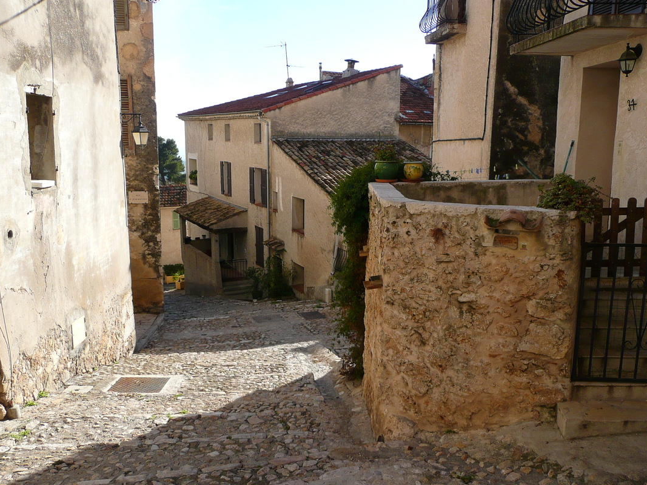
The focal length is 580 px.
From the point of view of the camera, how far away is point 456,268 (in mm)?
4721

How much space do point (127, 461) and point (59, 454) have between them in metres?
0.68

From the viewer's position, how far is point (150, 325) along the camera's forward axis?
13.5 metres

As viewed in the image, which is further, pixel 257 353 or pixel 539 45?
pixel 257 353

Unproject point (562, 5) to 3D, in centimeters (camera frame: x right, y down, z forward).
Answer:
(342, -340, 819)

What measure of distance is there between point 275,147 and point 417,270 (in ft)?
44.9

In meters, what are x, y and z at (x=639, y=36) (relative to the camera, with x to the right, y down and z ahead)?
(3.51, -2.29, 6.36)

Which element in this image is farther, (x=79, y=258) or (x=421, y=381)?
(x=79, y=258)

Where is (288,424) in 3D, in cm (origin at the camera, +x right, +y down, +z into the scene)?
(-39, 204, 645)

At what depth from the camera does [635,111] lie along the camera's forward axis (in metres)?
6.47

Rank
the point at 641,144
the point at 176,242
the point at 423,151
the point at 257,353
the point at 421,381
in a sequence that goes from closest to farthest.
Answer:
the point at 421,381, the point at 641,144, the point at 257,353, the point at 423,151, the point at 176,242

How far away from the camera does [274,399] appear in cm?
744

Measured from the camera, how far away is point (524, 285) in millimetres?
4582

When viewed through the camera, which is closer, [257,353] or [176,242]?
[257,353]

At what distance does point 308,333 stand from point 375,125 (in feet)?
32.5

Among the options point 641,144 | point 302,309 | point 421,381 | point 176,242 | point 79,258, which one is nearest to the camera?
point 421,381

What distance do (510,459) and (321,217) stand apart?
11.5m

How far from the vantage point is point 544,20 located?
7.61 metres

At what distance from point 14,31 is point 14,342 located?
11.1ft

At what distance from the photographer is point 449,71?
12.6 meters

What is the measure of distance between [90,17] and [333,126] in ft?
35.5

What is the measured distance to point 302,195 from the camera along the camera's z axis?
16540 millimetres

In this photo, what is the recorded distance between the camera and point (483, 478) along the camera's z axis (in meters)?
4.26
